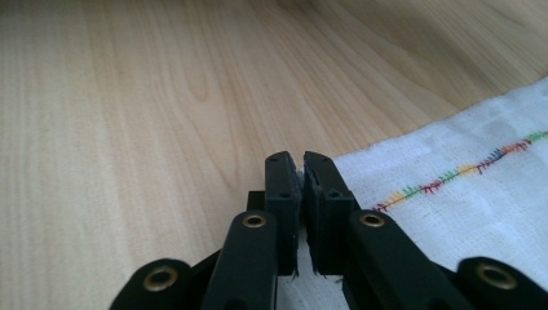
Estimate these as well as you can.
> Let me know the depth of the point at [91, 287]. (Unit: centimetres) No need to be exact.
9 centimetres
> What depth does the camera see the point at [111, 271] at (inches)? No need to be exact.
4 inches
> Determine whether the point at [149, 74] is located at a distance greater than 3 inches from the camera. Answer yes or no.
yes
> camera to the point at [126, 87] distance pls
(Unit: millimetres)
132 millimetres
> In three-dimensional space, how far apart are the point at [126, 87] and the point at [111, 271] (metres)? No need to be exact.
0.08 metres
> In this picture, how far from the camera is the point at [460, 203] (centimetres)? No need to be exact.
12 centimetres
